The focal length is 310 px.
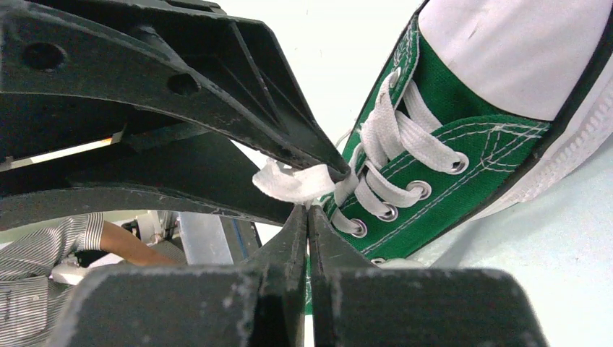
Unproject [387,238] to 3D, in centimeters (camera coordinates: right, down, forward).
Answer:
(3.7, 3.1, 14.9)

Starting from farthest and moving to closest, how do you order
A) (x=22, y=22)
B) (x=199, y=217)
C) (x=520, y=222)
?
1. (x=199, y=217)
2. (x=520, y=222)
3. (x=22, y=22)

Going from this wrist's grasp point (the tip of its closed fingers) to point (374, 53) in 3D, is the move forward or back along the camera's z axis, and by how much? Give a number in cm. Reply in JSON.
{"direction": "forward", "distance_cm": 5.0}

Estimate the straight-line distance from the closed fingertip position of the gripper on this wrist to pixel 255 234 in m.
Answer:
0.289

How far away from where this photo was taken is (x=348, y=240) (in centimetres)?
15.5

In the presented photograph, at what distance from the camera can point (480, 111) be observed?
10.6cm

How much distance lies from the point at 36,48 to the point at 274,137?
0.232 ft

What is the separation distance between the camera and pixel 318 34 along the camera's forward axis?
244 mm

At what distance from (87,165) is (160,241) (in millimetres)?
1054

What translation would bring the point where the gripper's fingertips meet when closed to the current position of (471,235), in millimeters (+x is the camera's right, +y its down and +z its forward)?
(87, 15, 14)

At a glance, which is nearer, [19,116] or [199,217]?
[19,116]

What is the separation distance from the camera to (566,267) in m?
0.130

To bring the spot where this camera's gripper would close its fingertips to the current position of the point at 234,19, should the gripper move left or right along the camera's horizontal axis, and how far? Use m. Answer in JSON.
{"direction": "left", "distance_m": 0.029}

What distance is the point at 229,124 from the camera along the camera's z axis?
0.110 metres

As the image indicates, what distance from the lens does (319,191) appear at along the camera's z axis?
13.6cm

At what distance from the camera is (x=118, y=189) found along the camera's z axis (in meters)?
0.119

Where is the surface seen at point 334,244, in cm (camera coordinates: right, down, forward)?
(0.8, 2.1, 9.5)

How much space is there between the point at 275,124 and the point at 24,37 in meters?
0.077

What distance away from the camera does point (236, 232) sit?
47.5cm

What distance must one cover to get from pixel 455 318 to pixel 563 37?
95 millimetres

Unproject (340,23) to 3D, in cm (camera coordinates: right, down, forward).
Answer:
(2.3, -10.8, 22.1)

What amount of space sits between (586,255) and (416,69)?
10.1 centimetres

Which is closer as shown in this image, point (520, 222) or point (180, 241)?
point (520, 222)

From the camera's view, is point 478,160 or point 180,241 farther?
point 180,241

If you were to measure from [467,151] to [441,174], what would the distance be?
0.013 metres

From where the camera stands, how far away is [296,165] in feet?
0.432

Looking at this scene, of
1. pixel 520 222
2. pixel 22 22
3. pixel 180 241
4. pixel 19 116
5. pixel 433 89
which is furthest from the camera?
pixel 180 241
